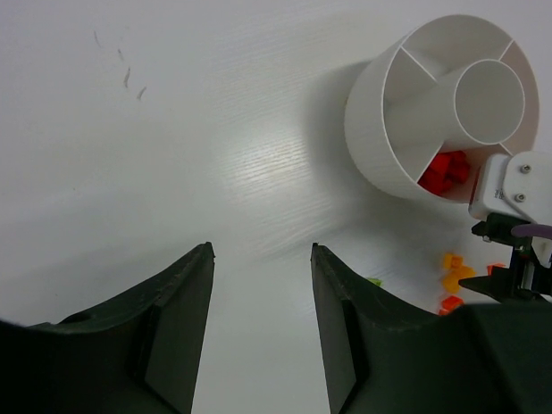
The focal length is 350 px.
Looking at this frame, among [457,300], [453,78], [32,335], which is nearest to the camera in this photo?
[32,335]

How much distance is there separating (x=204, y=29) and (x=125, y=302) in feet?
0.98

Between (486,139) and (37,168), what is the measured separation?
1.183ft

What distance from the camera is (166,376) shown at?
0.09 meters

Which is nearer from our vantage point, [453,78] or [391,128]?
[453,78]

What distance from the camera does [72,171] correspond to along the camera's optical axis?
0.976 feet

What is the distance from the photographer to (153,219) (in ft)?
1.03

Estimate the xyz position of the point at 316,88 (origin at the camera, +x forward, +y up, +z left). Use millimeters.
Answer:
(343, 116, -40)

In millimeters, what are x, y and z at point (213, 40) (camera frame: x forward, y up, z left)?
(318, 152, 58)

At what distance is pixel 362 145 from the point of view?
294 mm

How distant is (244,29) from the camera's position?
32.4 centimetres

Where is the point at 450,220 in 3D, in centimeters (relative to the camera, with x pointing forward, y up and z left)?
(38.5, -1.5, -19.3)

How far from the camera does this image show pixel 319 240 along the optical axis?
1.150 feet

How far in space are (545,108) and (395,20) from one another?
0.21 meters

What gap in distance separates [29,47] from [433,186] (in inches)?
14.55

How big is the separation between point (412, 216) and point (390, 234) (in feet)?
0.10

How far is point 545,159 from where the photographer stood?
23.4cm

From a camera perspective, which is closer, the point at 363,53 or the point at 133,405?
the point at 133,405

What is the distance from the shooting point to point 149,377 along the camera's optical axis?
0.246 feet

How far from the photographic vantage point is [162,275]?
0.11 meters

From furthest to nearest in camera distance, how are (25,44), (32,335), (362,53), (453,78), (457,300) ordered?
(457,300) > (362,53) > (25,44) > (453,78) > (32,335)

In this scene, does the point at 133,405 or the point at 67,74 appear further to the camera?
the point at 67,74

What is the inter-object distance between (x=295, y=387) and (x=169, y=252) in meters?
0.19
